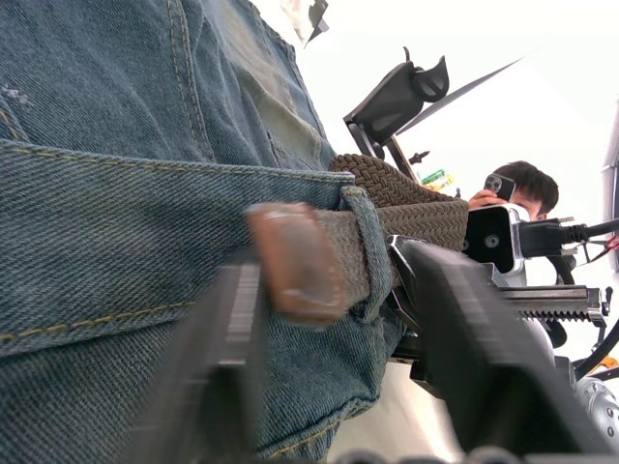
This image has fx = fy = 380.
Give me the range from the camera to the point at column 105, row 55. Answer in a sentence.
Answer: From the lens, the point at column 105, row 55 is about 0.133 m away.
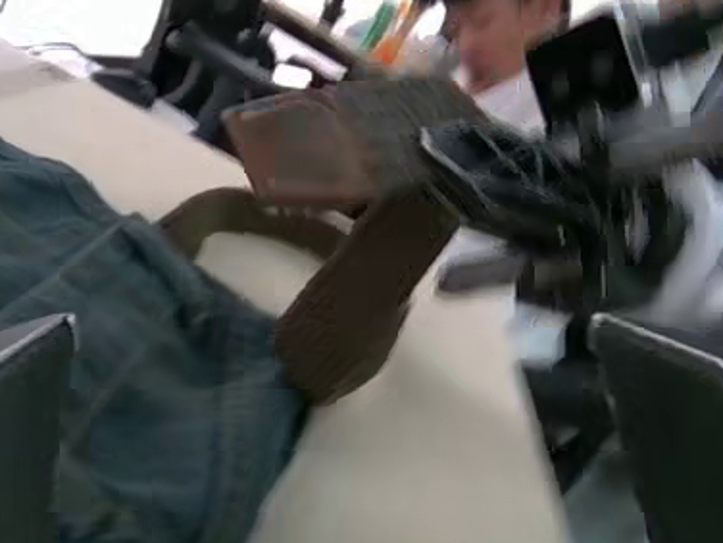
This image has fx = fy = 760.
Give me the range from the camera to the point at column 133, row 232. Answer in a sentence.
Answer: From the lens, the point at column 133, row 232 is about 0.319 m away.
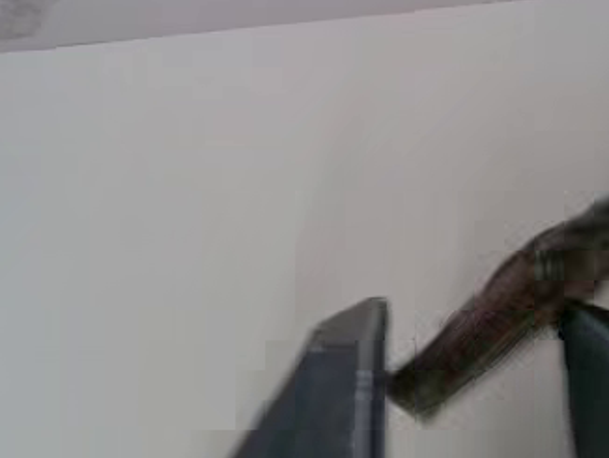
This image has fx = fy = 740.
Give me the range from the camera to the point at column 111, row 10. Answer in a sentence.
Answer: From the lens, the point at column 111, row 10 is about 0.237 m away.
